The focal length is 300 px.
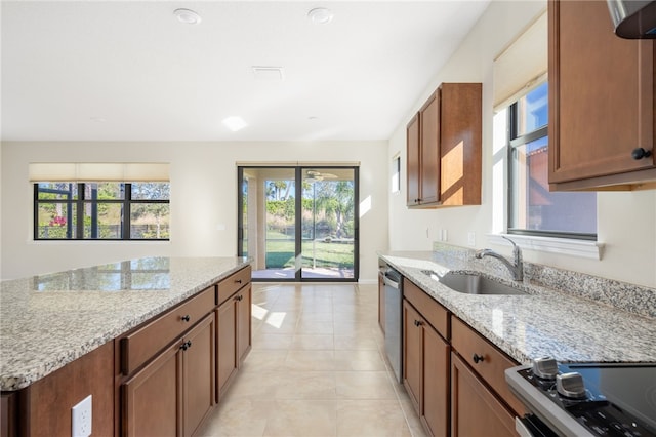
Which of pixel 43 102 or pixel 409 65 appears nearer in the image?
pixel 409 65

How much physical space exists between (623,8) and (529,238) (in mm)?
1331

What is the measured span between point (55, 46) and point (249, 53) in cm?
169

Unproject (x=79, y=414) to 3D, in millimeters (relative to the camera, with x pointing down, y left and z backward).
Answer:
(541, 684, -839)

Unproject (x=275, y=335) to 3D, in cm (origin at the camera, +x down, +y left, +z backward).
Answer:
(126, 57, -328)

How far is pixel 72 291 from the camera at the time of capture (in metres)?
1.40

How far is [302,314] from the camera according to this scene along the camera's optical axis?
402 centimetres

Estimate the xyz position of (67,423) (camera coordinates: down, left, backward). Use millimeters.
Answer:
(541, 690, -806)

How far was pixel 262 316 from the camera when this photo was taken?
3.96m

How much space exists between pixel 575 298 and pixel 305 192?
4920 mm

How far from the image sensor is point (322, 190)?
598 cm

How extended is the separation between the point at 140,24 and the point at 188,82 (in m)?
1.03

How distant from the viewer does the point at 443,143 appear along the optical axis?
7.73ft

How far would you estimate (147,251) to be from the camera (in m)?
5.95

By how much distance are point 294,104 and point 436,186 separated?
95.2 inches

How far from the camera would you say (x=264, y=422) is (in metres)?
1.92

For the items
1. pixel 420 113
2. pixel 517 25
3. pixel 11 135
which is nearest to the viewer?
pixel 517 25

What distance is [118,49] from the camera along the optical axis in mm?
2750

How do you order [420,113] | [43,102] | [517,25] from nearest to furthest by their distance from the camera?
[517,25], [420,113], [43,102]

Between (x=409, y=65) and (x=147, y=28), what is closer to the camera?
(x=147, y=28)

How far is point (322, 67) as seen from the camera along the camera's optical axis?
3.03 metres

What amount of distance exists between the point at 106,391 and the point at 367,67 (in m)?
3.13
